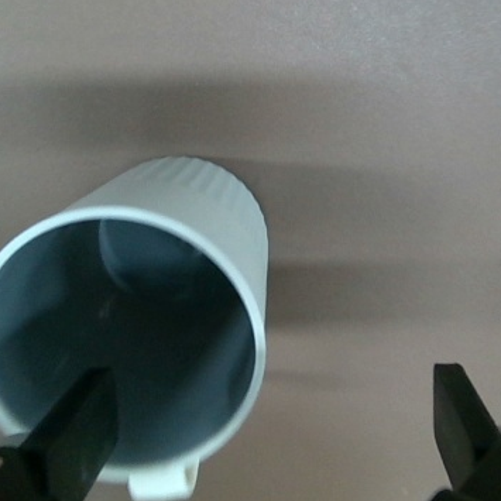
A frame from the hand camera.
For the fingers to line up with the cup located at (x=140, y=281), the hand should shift 6 centimeters left.
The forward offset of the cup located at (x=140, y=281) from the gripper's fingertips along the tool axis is 8 centimeters.
